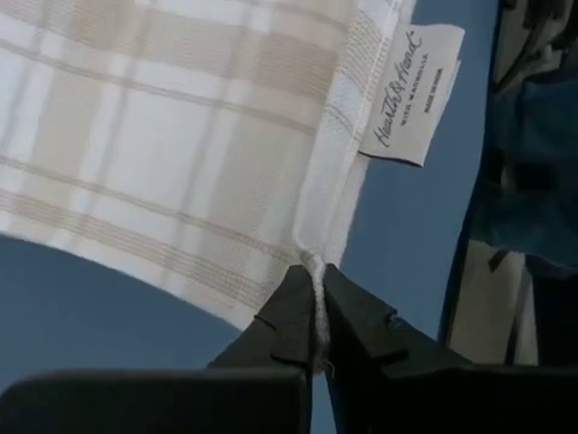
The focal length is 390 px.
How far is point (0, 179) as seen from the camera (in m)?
0.139

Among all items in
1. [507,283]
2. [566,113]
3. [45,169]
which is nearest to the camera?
[45,169]

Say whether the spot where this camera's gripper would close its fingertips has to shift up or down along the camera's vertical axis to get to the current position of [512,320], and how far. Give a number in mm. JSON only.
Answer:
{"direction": "down", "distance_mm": 419}

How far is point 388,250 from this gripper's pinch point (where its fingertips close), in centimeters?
15.4

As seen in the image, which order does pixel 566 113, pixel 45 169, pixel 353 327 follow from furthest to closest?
pixel 566 113
pixel 45 169
pixel 353 327

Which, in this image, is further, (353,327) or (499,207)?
(499,207)

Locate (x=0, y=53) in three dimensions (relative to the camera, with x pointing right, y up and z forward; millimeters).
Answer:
(-106, 60, 138)

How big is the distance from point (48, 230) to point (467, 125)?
26.2cm

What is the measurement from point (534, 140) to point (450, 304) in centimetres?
62.2

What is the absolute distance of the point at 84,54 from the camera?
149 millimetres

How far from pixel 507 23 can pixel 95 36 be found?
278 mm

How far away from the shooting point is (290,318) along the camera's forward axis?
72 millimetres

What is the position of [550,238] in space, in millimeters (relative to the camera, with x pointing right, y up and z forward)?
(501, -41, 761)

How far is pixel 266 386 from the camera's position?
0.035 metres

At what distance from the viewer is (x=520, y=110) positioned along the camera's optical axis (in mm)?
758

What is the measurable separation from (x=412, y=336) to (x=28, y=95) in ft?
0.514

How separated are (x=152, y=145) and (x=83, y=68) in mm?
41

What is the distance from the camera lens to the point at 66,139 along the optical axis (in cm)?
14.8

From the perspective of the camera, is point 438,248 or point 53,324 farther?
point 438,248

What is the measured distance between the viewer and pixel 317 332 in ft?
0.285

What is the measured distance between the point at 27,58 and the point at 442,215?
0.251 m

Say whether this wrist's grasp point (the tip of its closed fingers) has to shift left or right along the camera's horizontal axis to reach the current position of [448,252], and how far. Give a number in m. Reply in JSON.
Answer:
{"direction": "right", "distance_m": 0.108}

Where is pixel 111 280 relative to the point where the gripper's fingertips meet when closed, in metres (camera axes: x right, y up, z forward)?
(-0.083, -0.008, 0.057)

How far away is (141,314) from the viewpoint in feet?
0.575

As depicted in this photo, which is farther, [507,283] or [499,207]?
[507,283]

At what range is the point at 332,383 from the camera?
8.2 centimetres

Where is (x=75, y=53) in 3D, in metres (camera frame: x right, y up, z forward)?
(-0.084, 0.064, 0.148)
